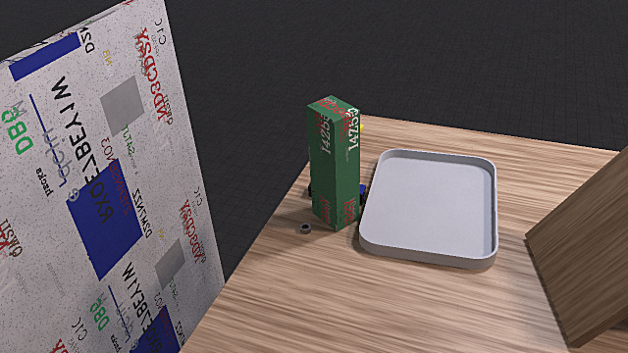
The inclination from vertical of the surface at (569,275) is 33 degrees.
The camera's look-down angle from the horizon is 36 degrees.
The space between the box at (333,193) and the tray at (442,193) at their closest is 0.6 centimeters.
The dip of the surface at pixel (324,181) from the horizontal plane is 90 degrees.
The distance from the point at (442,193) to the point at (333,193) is 16.3 centimeters.
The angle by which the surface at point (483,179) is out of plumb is 90 degrees.
